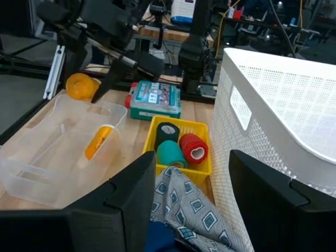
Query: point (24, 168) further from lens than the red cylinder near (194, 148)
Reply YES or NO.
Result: NO.
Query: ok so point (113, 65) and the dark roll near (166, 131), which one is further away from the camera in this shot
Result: The dark roll near (166, 131).
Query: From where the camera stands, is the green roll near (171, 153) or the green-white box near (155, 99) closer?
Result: The green roll.
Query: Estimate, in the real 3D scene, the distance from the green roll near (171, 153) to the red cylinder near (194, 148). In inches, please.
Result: 1.6 inches.
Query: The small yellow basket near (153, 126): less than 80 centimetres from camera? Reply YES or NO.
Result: YES.
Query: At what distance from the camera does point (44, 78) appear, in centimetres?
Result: 68.8 centimetres.
